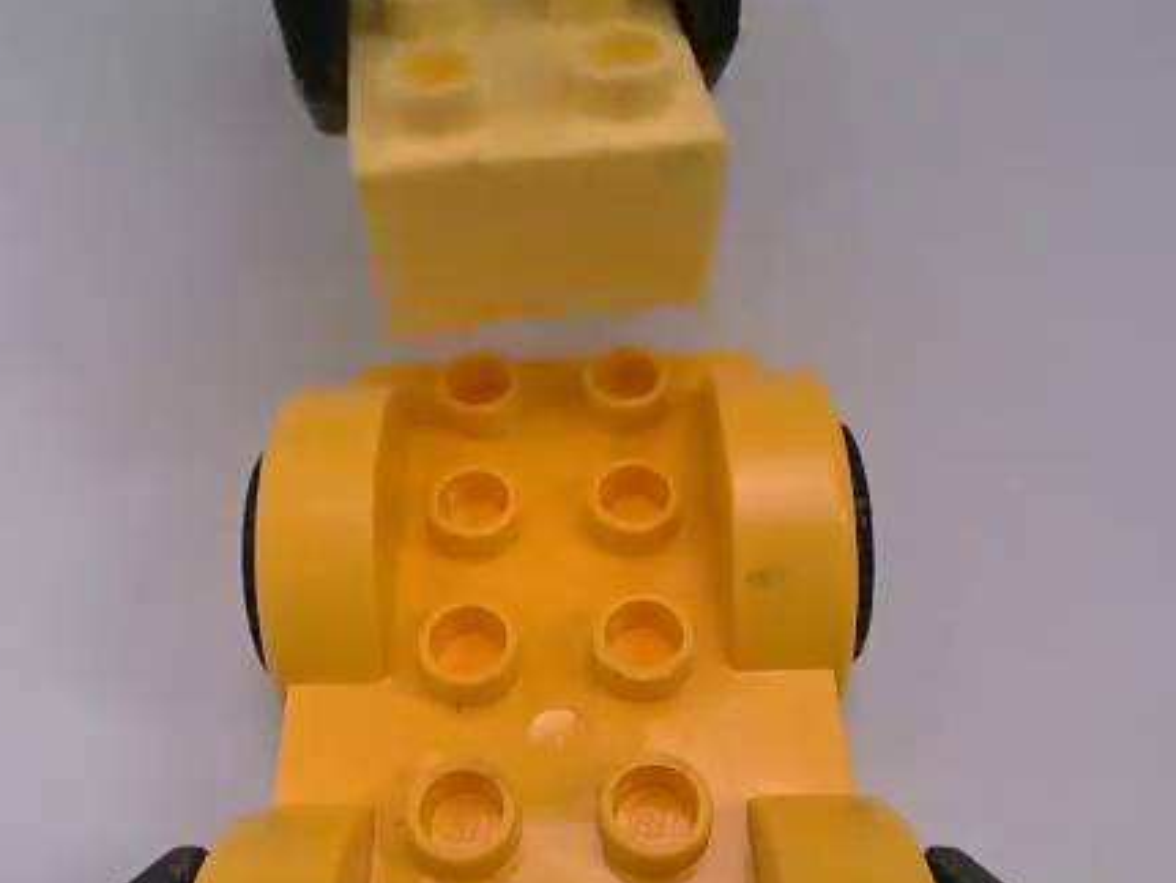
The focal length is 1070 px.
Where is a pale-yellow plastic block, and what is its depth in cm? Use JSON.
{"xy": [537, 132], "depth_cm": 9.0}
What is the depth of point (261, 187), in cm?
17.8
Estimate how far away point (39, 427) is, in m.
0.149
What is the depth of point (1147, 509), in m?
0.131
